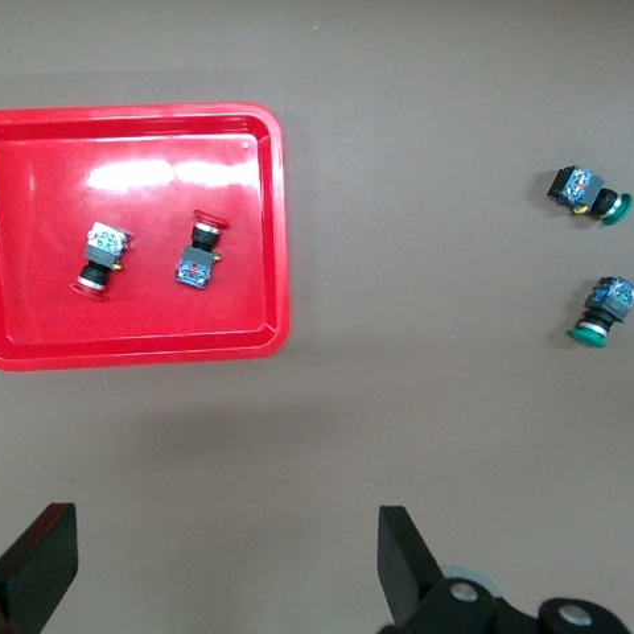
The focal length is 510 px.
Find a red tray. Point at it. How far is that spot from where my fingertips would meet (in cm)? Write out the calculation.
Where the fingertips would meet: pixel (229, 516), depth ≈ 16.4 cm
Red tray: pixel (38, 175), depth ≈ 53.5 cm
Forward = object depth - fingertip depth = 53.5 - 16.4 = 37.1 cm
Right of the fingertips ≈ -22.4 cm
Down from the fingertips ≈ -21.8 cm
Straight-line distance = sqrt(forward^2 + right^2 + down^2) = sqrt(37.1^2 + (-22.4)^2 + (-21.8)^2) = 48.5 cm
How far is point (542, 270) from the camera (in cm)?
58.9
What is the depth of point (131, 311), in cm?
56.5
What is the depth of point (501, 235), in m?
0.579
